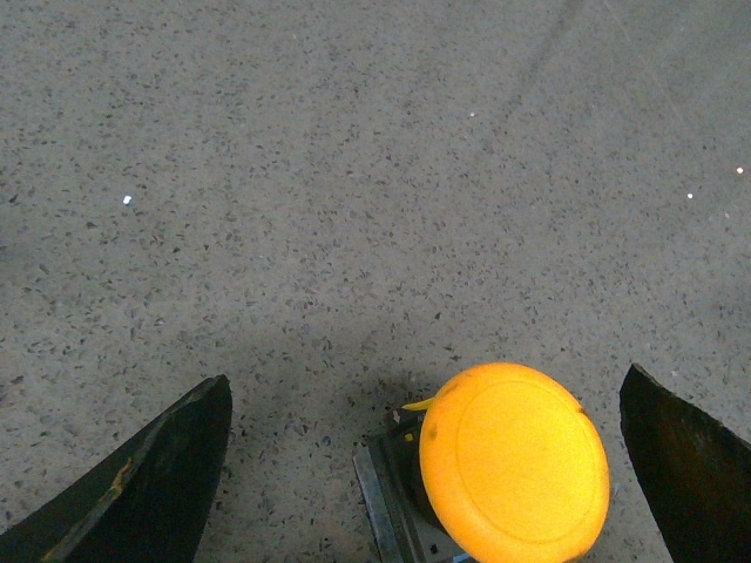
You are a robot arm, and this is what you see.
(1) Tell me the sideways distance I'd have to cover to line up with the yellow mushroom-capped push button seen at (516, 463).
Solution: My estimate is 1.5 centimeters to the right.
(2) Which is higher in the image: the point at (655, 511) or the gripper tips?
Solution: The gripper tips are higher in the image.
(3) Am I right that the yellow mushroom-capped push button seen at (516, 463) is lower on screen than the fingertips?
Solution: Yes.
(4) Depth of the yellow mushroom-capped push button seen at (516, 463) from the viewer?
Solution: 8.3 centimeters or so.
